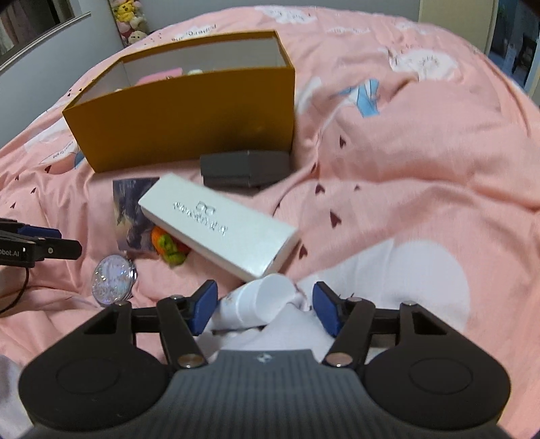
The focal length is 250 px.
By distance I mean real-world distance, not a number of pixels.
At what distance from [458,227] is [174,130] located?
298 mm

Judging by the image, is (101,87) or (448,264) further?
(101,87)

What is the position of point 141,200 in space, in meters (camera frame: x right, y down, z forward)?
(-0.128, -0.027, 0.238)

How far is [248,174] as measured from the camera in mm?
238

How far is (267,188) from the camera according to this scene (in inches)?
10.19

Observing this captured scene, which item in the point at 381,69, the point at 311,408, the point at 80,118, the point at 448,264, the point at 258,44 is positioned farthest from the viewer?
the point at 258,44

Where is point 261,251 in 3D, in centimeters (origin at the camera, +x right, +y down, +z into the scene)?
(-0.3, 1.8, 18.7)

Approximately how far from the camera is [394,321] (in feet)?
0.26

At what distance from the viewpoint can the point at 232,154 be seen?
0.808 ft

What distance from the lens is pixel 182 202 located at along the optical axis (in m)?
0.23

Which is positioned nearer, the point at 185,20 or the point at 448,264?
the point at 448,264

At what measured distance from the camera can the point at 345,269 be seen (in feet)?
0.54

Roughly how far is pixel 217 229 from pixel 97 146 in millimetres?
231

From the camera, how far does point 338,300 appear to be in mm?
103

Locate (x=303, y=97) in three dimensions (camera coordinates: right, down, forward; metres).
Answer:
(0.051, -0.172, 0.302)

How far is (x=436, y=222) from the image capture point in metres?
0.14

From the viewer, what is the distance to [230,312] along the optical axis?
0.427ft

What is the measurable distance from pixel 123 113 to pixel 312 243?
25.8 cm

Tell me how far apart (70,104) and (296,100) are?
12.32 inches

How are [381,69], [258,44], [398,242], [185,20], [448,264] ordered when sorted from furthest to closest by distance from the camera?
[185,20] → [258,44] → [381,69] → [398,242] → [448,264]

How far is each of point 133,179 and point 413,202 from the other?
277mm

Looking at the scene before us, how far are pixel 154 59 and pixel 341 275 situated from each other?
46.8cm

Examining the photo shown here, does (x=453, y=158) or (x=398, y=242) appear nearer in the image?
(x=398, y=242)
